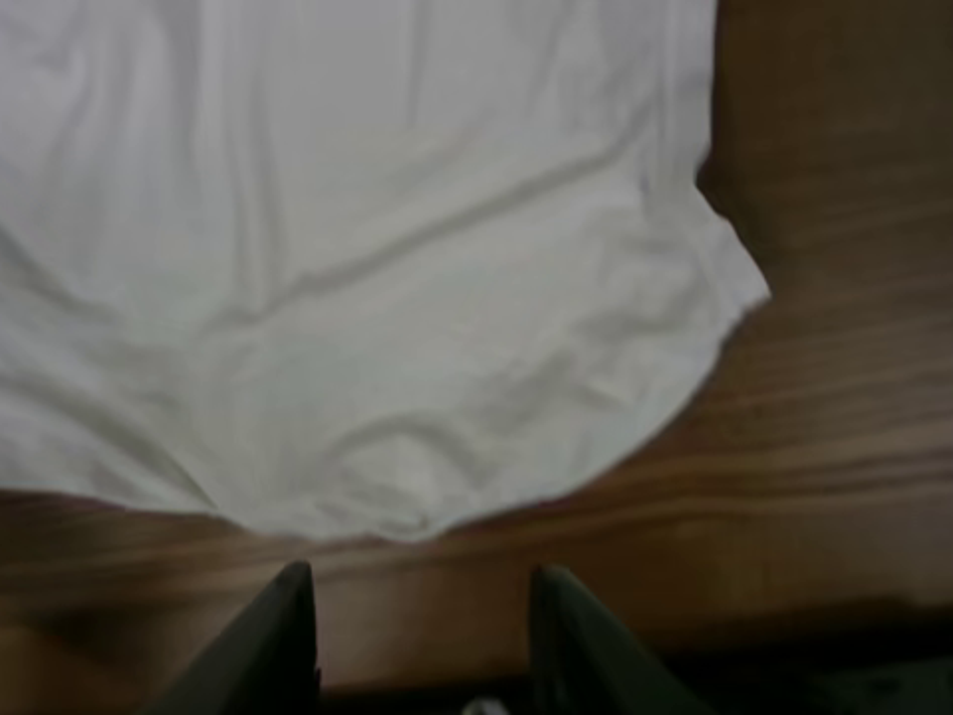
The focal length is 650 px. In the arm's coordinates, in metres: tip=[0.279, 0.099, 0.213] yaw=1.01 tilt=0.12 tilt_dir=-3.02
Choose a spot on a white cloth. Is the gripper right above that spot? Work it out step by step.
White cloth: at (280, 265)
Where the gripper would land: (476, 271)
Gap right in the image ≈ -0.098 m
Gap up in the image ≈ 0.000 m
Image right, in the arm's axes = (cos(yaw), sin(yaw)) = (cos(1.01), sin(1.01)) = (0.532, 0.847)
Image up, in the arm's axes = (-sin(yaw), cos(yaw)) = (-0.847, 0.532)
Move = gap right · image right + gap up · image up = -0.098 · (0.532, 0.847) + 0.000 · (-0.847, 0.532) = (-0.052, -0.083) m
Target = tip + move = (0.279, 0.099) + (-0.052, -0.083) = (0.227, 0.016) m
Length of the move = √((-0.052)² + (-0.083)²) = 0.098 m
Lined up (within 0.02 m)? 0.098 ≥ 0.02, so no
